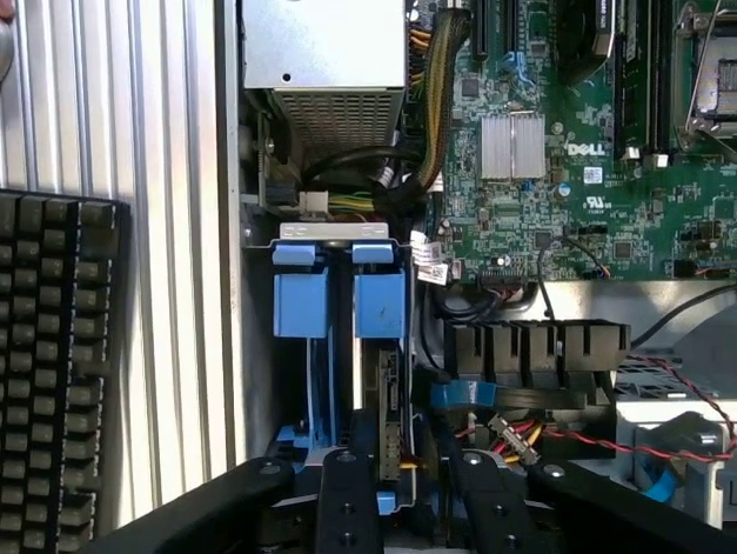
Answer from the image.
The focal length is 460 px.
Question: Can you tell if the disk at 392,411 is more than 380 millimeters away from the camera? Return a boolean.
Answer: False

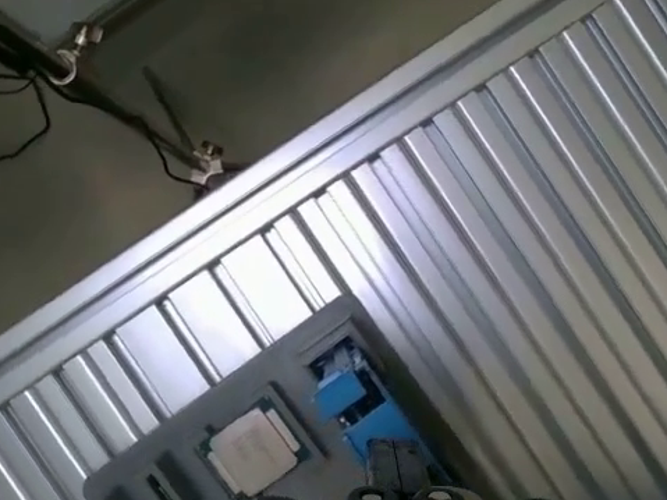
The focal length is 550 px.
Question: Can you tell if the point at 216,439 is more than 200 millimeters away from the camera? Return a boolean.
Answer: True

